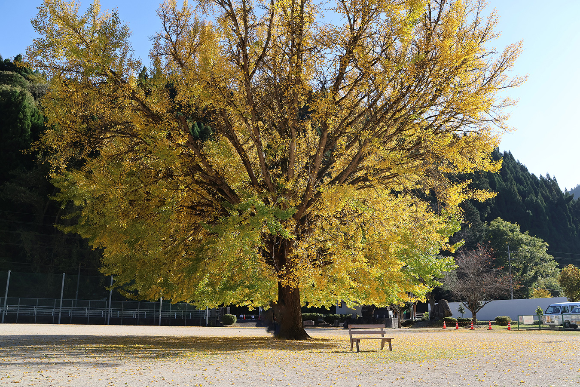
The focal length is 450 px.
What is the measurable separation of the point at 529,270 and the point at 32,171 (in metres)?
62.2

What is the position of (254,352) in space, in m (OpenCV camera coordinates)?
(-0.92, 4.13, 11.58)

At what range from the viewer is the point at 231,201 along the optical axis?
51.2 ft

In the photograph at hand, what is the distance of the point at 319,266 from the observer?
14.1m

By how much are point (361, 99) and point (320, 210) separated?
4.03 m

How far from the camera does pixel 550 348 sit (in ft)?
42.2

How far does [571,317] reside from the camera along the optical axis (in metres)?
28.9

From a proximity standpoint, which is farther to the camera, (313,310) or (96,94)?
(313,310)

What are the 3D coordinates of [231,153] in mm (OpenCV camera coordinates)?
(-2107, -1454, 16141)

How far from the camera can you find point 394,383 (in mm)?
6766

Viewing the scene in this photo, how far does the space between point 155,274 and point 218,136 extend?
568cm

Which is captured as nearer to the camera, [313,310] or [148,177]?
[148,177]

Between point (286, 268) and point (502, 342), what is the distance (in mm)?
8098

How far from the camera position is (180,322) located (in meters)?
40.6

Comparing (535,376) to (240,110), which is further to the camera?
(240,110)

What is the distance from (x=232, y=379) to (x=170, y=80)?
33.9ft

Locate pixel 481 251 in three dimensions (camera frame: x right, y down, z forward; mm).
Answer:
(20694, 6294, 48219)

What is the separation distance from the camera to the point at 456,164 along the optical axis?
13891 millimetres

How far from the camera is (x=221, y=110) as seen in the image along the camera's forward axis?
47.6ft

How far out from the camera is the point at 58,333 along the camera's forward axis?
20109 millimetres

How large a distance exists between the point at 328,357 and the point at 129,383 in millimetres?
5278

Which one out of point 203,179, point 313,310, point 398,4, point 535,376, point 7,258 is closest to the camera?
point 535,376

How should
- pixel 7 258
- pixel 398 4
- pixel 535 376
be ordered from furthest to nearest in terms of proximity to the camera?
pixel 7 258, pixel 398 4, pixel 535 376
